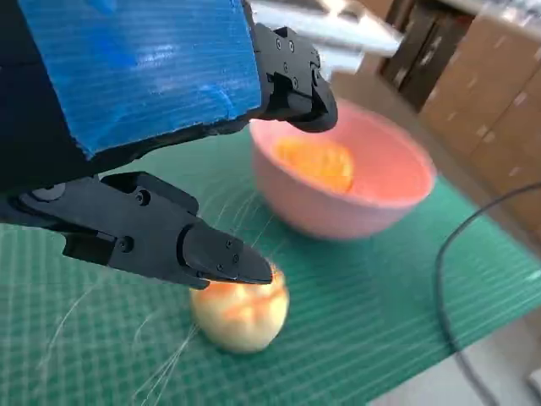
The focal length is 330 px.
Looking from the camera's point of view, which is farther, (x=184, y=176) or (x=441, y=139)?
(x=441, y=139)

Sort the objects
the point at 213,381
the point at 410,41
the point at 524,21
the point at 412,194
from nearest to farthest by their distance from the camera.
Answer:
the point at 213,381 → the point at 412,194 → the point at 524,21 → the point at 410,41

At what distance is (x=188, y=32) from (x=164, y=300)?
241 millimetres

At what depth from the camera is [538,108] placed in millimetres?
2070

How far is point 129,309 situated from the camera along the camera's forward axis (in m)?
0.251

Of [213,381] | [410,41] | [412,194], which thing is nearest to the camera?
[213,381]

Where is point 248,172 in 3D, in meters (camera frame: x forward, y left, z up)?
(0.424, 0.026, 0.041)

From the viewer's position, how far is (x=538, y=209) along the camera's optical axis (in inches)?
79.84

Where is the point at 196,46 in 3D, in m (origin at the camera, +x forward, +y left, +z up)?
(0.063, 0.014, 0.030)

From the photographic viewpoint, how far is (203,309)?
0.236 meters

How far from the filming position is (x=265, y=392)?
233 millimetres

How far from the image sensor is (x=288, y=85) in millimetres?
107

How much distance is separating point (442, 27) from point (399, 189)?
3.031 meters

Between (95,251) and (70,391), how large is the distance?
0.180 meters

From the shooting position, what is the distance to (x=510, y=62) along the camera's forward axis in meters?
2.214

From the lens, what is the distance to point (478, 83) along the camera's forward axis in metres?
2.426

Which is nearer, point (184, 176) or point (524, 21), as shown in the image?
point (184, 176)

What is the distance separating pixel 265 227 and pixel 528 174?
2.463m

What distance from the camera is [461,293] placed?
36.1 cm

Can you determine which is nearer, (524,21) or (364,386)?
(364,386)

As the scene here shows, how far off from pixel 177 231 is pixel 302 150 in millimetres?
285

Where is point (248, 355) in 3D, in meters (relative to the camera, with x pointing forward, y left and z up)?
(0.250, 0.016, -0.114)

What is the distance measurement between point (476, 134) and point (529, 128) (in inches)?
14.04
